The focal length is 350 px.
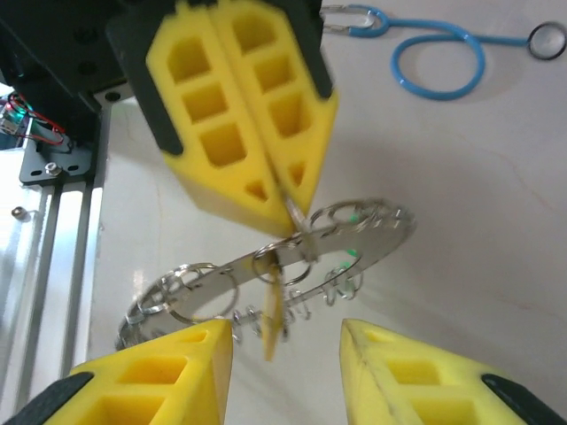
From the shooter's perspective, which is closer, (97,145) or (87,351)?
(87,351)

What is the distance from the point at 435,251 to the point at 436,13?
373 millimetres

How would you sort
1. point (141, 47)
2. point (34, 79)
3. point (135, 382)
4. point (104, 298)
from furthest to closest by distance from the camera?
point (34, 79) > point (104, 298) > point (141, 47) > point (135, 382)

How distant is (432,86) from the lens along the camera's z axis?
41.2 cm

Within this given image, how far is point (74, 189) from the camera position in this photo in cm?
34.1

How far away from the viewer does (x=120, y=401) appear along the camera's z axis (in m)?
0.059

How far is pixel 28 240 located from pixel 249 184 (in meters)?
0.313

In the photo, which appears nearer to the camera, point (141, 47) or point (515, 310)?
point (141, 47)

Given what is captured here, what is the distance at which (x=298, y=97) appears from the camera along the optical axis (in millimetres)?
95

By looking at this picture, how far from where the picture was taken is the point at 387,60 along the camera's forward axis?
436mm

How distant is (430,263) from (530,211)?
0.120m

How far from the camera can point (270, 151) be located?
9.3 centimetres

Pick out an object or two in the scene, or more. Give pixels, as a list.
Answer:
- keyring (267, 266)

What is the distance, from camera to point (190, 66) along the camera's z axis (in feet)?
0.317

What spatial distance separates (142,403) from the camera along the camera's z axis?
0.193 ft

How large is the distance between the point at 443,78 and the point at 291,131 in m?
0.396

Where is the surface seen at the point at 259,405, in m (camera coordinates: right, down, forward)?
(-0.016, 0.138, 0.248)

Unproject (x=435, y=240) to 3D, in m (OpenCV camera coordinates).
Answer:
(0.138, 0.025, 0.313)
